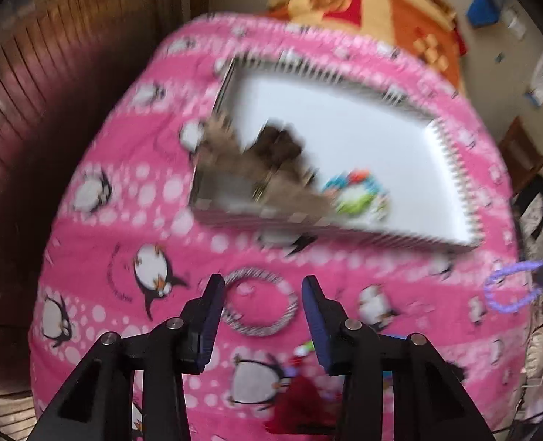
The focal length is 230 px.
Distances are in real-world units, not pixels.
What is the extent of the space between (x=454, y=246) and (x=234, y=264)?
0.778 feet

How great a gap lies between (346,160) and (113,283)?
258 mm

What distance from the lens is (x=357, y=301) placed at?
18.0 cm

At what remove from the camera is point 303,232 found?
0.605ft

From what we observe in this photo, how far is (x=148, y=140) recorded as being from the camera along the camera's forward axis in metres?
0.200

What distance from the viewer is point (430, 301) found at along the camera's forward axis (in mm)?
190

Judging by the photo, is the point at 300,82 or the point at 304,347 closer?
the point at 304,347

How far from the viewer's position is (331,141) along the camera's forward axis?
0.242 metres

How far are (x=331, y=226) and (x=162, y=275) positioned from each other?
0.137 meters

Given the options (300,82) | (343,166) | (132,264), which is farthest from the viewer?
(300,82)

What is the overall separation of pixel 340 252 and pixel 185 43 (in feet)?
1.265

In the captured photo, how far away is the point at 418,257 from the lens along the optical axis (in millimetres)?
207

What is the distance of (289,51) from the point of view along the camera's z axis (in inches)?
11.98

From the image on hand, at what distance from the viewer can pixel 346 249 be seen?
0.646ft

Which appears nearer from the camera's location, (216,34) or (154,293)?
(154,293)

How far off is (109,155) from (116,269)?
4.78 inches

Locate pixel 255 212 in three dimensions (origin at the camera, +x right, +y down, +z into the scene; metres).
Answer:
(-0.011, -0.005, 0.155)

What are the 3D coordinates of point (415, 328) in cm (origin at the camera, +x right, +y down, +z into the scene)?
(14.7, 10.7, 17.7)

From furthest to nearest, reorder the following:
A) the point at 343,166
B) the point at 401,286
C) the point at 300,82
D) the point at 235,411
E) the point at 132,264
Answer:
the point at 300,82
the point at 343,166
the point at 401,286
the point at 132,264
the point at 235,411

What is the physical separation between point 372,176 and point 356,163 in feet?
0.074

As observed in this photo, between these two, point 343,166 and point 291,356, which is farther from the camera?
point 343,166

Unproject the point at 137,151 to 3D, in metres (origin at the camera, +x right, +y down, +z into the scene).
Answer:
(-0.134, -0.072, 0.195)

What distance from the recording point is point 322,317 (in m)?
0.084
